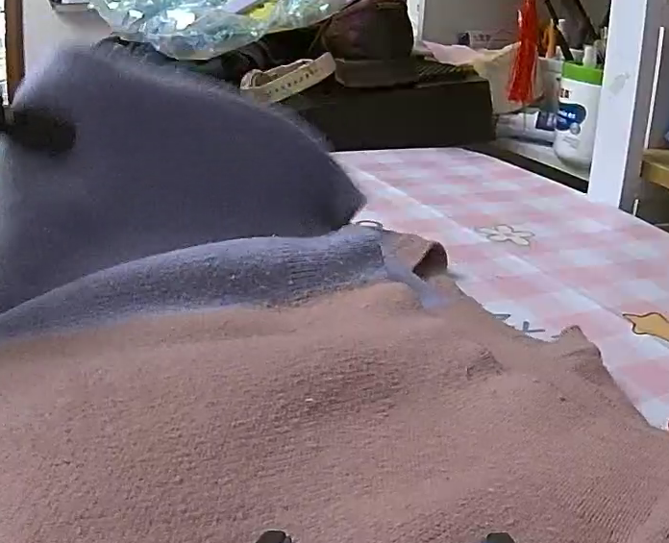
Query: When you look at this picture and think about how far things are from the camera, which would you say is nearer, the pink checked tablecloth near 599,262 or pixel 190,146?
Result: Pixel 190,146
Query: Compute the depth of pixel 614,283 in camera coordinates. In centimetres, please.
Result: Around 39.5 centimeters
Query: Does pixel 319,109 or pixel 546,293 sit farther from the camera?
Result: Pixel 319,109
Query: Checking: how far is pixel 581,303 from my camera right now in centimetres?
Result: Around 36.5 centimeters
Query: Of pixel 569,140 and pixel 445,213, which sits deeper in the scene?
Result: Pixel 569,140
